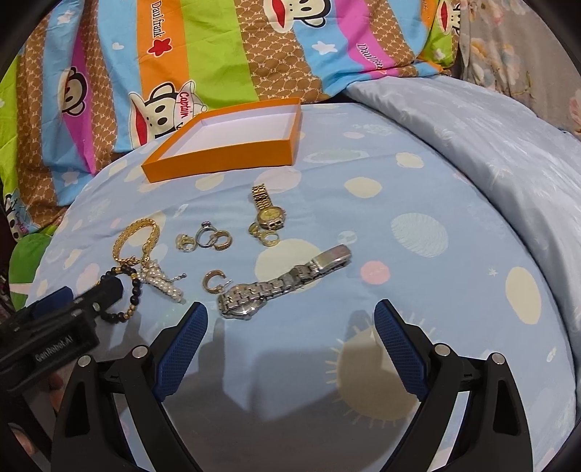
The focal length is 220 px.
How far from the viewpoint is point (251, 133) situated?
1.053 feet

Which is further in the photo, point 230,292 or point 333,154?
point 333,154

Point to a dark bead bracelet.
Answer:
(135, 291)

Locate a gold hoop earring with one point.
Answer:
(214, 281)

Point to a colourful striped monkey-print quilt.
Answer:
(182, 55)

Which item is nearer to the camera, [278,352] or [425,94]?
[278,352]

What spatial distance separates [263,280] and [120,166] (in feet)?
1.42

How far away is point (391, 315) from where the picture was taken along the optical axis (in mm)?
92

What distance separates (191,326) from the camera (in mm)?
91

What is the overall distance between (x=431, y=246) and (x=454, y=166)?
6.05 inches

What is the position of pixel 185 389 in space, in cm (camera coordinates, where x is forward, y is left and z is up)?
(10.5, 6.4, -8.8)

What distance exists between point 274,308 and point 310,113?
35.7 cm

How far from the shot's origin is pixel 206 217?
0.20 meters

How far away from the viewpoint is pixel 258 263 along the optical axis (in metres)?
0.16

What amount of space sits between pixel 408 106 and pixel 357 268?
31.0 cm

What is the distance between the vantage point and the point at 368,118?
0.33 m

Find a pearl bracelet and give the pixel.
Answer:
(163, 283)

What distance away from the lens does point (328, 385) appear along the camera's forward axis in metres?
0.10

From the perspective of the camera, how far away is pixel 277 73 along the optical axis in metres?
0.43

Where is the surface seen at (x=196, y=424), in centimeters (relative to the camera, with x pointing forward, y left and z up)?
(9.0, 5.5, -10.4)

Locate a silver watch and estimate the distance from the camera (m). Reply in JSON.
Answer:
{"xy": [283, 283], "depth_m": 0.142}

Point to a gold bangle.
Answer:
(136, 241)

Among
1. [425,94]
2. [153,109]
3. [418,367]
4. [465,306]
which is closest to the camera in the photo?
[418,367]
